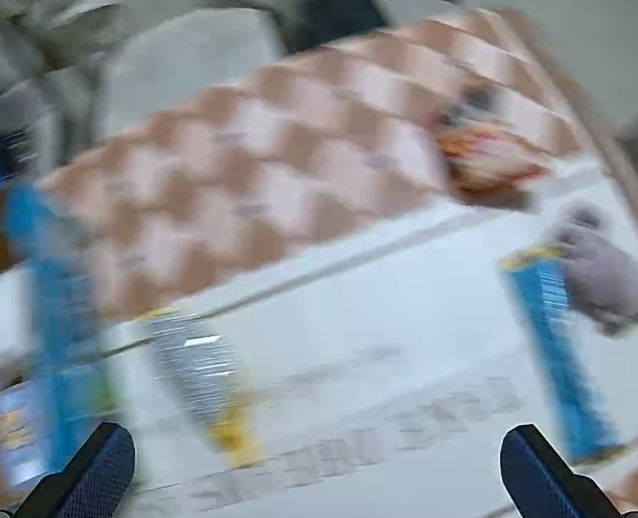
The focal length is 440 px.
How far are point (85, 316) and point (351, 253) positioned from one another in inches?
8.99

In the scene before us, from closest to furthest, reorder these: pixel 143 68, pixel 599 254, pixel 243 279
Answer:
pixel 599 254 < pixel 243 279 < pixel 143 68

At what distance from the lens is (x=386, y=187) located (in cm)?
37.2

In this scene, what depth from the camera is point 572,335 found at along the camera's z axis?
30.9 centimetres

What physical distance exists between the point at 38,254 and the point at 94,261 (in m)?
0.10

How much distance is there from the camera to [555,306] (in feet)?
0.99

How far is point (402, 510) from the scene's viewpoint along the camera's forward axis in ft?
0.94

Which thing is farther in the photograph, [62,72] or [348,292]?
[62,72]

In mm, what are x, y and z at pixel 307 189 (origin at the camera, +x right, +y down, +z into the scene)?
(-10, -61, 381)

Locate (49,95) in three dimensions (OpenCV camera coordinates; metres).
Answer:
(-0.663, -0.424, 0.902)

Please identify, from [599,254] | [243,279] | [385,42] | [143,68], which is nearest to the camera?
[599,254]

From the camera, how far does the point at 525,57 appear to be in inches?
15.81

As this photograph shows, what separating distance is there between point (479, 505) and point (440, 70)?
39.5cm

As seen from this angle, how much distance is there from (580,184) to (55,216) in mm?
463

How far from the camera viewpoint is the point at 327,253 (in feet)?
1.18

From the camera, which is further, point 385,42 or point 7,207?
point 385,42

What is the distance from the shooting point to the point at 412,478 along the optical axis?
0.29 m

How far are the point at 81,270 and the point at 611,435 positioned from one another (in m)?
0.47

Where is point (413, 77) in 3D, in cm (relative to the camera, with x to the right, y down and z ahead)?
(9.3, -18.0, 40.6)

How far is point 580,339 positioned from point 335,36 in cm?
121.7

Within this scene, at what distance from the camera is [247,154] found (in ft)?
1.31

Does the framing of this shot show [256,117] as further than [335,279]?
Yes

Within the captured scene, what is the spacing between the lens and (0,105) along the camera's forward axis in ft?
2.70
